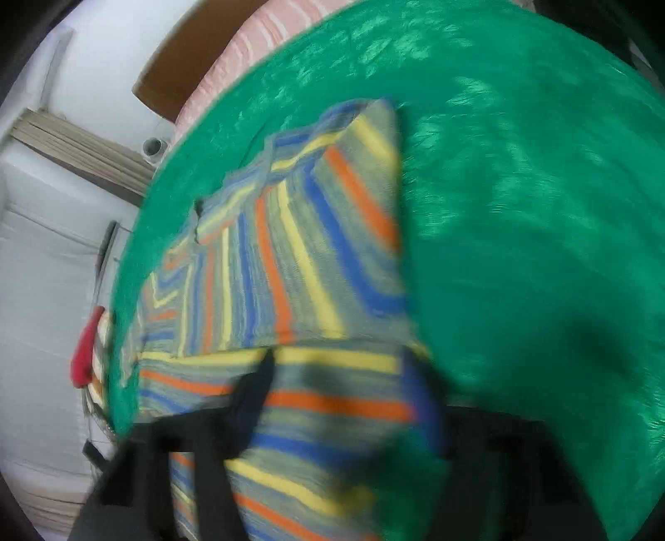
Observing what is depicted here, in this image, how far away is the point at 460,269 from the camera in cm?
11.1

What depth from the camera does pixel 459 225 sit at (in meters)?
0.115

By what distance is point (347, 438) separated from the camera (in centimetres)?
10.8

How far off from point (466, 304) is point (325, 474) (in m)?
0.108

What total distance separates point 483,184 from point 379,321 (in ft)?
0.290

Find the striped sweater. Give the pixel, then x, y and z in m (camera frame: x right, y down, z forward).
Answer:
(299,266), at (-0.022, -0.011, 0.162)

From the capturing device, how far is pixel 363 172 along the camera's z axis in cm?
14.7

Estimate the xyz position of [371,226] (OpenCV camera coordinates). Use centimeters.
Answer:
(2.0, -3.2, 13.8)

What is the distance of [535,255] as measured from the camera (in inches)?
3.42

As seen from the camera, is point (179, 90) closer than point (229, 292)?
No

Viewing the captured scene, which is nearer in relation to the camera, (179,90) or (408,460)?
(408,460)

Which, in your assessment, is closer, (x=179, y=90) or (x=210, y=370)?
(x=210, y=370)

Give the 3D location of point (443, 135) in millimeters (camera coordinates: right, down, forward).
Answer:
(67, -91, 128)

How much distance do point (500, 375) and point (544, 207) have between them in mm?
79

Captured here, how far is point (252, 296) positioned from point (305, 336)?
0.207ft

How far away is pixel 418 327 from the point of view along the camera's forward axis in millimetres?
117

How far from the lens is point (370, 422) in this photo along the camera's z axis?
10.8cm

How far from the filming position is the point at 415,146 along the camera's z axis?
0.140 meters
